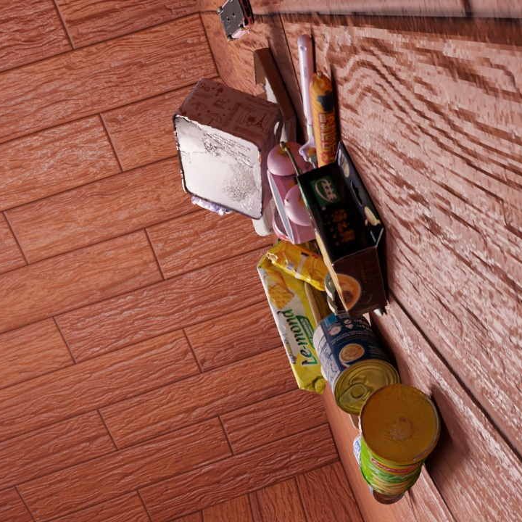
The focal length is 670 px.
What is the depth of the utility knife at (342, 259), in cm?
72.8
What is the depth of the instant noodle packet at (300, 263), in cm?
94.0
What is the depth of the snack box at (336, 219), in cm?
63.2
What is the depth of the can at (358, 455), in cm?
104.1
